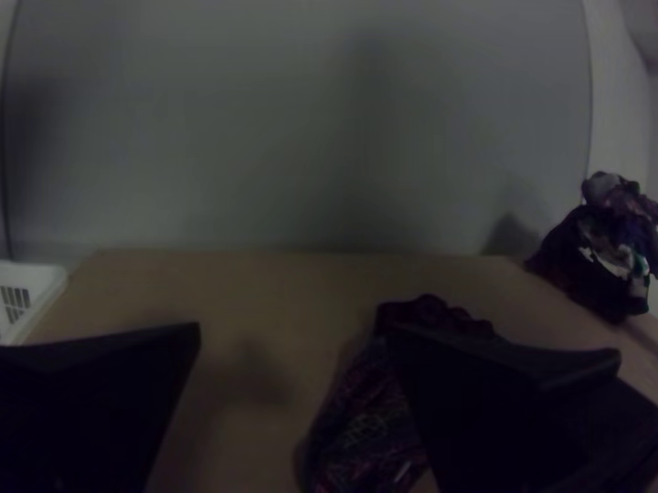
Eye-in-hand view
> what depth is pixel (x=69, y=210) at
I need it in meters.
Depth: 0.523 meters.
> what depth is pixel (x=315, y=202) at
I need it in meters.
Depth: 0.666 meters.
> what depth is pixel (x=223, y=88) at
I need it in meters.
Depth: 0.527 meters.
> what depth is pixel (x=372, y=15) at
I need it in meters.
Depth: 0.534 meters.
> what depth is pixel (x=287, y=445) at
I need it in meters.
Depth: 0.191 meters.
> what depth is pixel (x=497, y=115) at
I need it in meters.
Depth: 0.702 meters.
